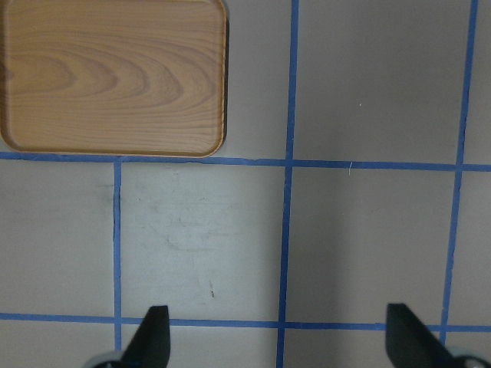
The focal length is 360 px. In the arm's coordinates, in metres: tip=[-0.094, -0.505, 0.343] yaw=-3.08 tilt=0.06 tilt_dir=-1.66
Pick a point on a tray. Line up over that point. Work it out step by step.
Tray: pixel (116, 73)
Going straight down, the gripper lands at: (256, 213)
Error right in the image ≈ -0.187 m
Error up in the image ≈ 0.197 m
Image right, in the arm's axes = (cos(yaw), sin(yaw)) = (cos(-3.08), sin(-3.08)) = (-0.998, -0.062)
Image up, in the arm's axes = (-sin(yaw), cos(yaw)) = (0.062, -0.998)
Move = error right * image right + error up * image up = -0.187 * (-0.998, -0.062) + 0.197 * (0.062, -0.998) = (0.199, -0.185) m
Goal = tip + move = (-0.094, -0.505) + (0.199, -0.185) = (0.105, -0.690) m
Length of the move = sqrt(0.199^2 + (-0.185)^2) = 0.272 m
Lined up before moving (within 0.02 m)? 0.272 >= 0.02, so no
